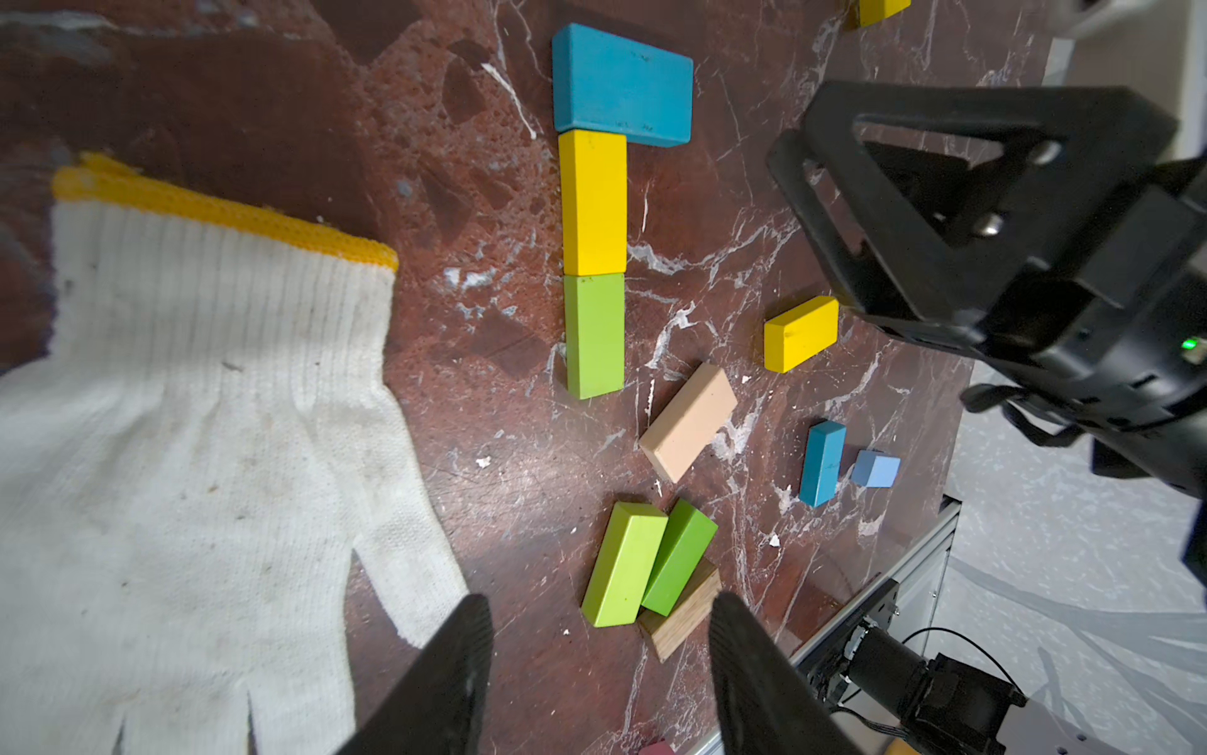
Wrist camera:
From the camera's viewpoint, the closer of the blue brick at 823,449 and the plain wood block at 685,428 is the plain wood block.
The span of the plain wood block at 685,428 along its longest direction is 62 millimeters.
